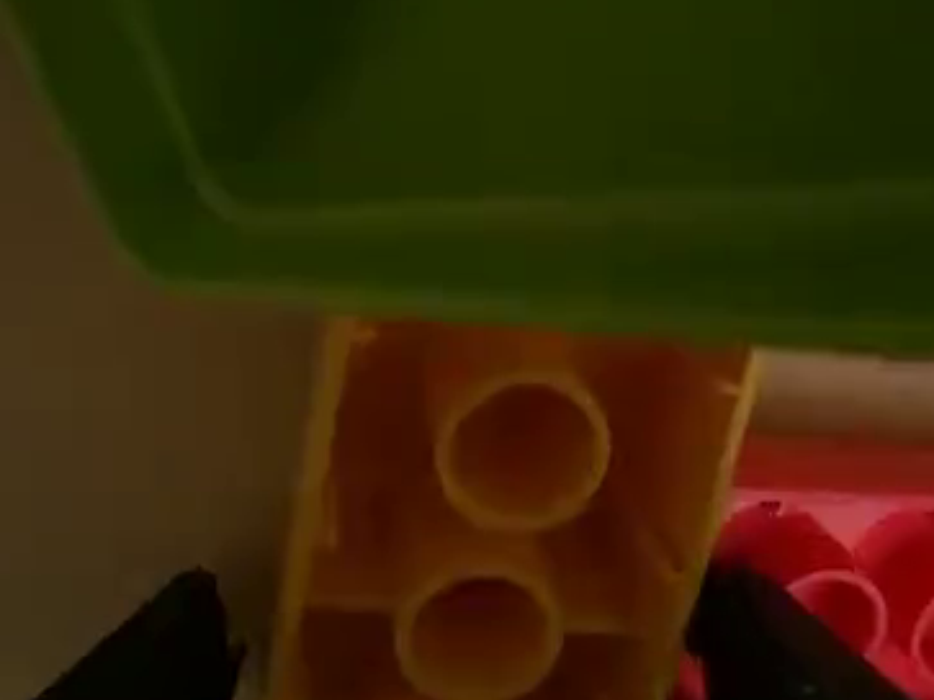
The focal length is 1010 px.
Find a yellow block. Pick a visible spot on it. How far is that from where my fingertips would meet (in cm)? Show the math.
Where the fingertips would meet: pixel (469, 619), depth ≈ 9.5 cm
Yellow block: pixel (482, 639), depth ≈ 8.0 cm
Ahead = object depth - fingertip depth = 8.0 - 9.5 = -1.5 cm
Right of the fingertips ≈ 0.1 cm
Down from the fingertips ≈ -0.4 cm
Total distance = √(ahead² + right² + down²) = √((-1.5)² + 0.1² + (-0.4)²) = 1.6 cm
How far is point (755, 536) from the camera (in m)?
0.095
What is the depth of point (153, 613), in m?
0.081
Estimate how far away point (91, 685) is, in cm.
6.9
